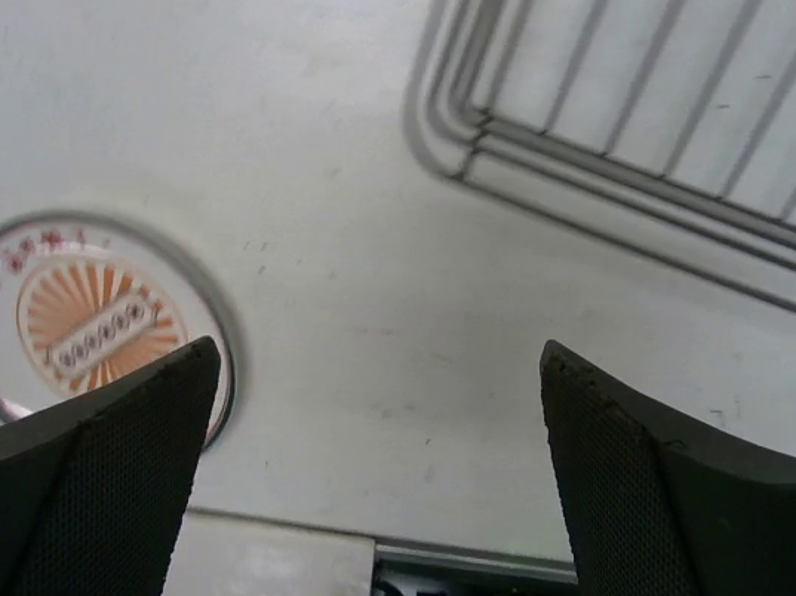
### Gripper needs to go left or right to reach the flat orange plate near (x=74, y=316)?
Easy: left.

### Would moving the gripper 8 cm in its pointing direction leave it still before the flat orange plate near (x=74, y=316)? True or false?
True

